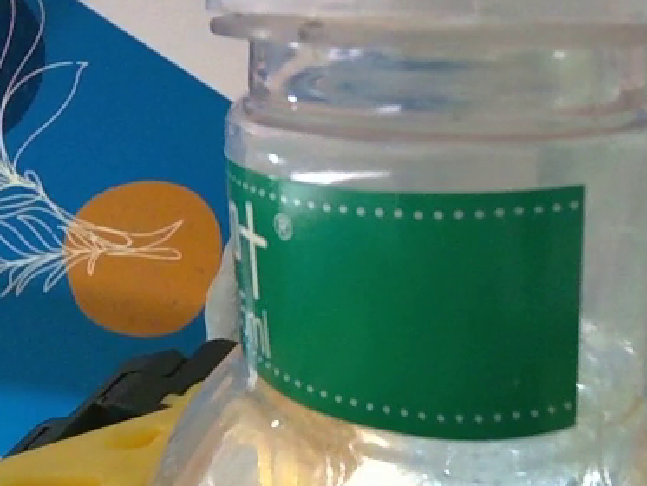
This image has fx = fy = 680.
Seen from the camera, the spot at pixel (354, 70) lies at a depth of 7 centimetres.
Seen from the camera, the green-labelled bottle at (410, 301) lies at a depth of 6 centimetres.
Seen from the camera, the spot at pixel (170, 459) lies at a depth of 8 centimetres.
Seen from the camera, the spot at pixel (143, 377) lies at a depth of 17 centimetres.
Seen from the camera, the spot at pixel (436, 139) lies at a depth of 6 centimetres.
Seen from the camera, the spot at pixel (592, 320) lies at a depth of 7 centimetres.
